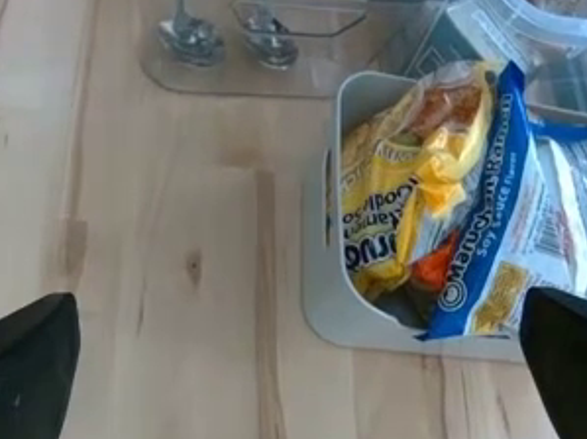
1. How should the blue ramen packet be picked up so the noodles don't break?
Grip it gently by its edge
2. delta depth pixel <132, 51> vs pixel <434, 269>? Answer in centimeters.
Around 9.6 cm
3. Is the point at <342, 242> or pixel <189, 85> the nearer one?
The point at <342, 242>
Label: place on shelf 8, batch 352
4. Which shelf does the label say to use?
The label says to use shelf 8.
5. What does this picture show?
A pale bin holding packets of instant ramen stands on a light wooden surface, with clear plastic items and shiny metal pieces near the top and dark gripper fingers at the sides.
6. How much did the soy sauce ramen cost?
I can't tell its price from the photo.
